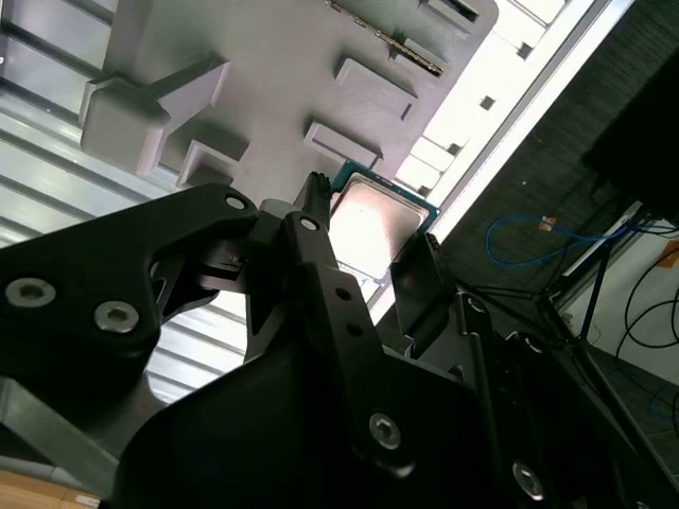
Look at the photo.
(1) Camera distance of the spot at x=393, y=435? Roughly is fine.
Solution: about 6 cm
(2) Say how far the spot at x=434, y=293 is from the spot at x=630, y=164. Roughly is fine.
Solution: about 123 cm
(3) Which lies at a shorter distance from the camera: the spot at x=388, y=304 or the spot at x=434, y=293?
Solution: the spot at x=434, y=293
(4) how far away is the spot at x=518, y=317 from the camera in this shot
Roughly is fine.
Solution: about 143 cm
